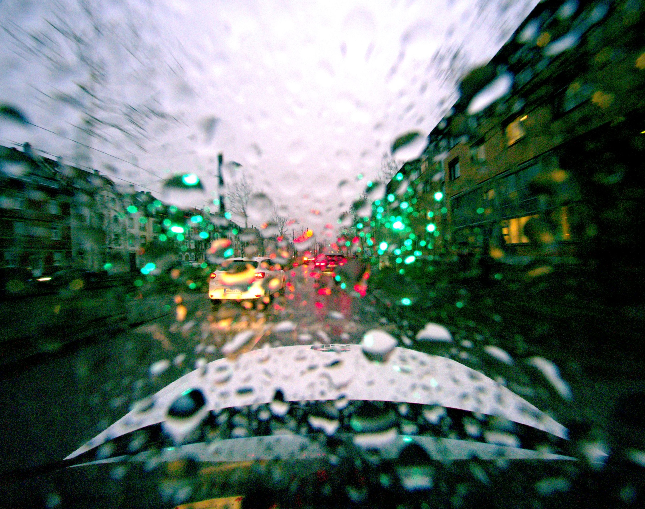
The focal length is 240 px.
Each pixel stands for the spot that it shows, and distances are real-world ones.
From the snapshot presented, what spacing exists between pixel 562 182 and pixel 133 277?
3143cm

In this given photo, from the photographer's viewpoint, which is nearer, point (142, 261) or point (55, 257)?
point (55, 257)

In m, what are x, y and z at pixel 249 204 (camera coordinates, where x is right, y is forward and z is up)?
(-5.46, 17.10, 3.37)

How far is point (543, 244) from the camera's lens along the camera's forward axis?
14201 millimetres

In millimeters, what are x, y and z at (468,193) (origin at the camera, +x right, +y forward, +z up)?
(12678, 21640, 5261)

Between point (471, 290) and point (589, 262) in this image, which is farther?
point (589, 262)

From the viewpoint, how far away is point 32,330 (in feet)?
13.7

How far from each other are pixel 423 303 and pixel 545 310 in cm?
241

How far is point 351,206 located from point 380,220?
16.0 metres

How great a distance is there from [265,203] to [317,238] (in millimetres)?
8386

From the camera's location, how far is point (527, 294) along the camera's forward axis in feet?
22.5

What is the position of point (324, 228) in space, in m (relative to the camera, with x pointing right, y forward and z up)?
(-0.13, 11.62, 1.16)

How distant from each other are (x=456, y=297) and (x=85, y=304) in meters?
9.64

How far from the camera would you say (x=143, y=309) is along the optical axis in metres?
7.30

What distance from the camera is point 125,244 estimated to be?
145 feet

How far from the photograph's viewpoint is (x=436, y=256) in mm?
28481

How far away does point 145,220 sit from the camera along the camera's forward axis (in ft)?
163

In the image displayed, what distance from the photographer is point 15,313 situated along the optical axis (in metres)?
3.89

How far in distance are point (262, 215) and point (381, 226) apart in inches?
351

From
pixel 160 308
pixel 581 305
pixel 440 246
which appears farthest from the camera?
pixel 440 246

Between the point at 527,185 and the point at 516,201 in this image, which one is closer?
the point at 516,201

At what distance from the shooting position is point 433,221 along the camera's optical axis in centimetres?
2863

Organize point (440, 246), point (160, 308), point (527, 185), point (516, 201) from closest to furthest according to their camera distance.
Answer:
1. point (160, 308)
2. point (516, 201)
3. point (527, 185)
4. point (440, 246)
